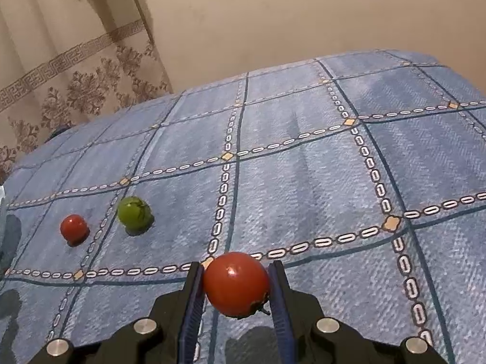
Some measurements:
To drag the small red tomato at pixel (73,228) toward the centre of the photo, which way should it be pulled, left or right? Answer in JSON. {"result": "right"}
Which way should the small red tomato at pixel (73,228) slide to get farther from the centre of the photo, right or left? Answer in JSON. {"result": "left"}
To push the green tomato at pixel (133,212) out of the shot without it ever being centred, should the camera turn left or right? Answer in JSON. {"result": "right"}
If the green tomato at pixel (133,212) were knocked straight sideways toward the closer of the photo's left and right edges, which edge would it head for, left or right? Answer in JSON. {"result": "left"}
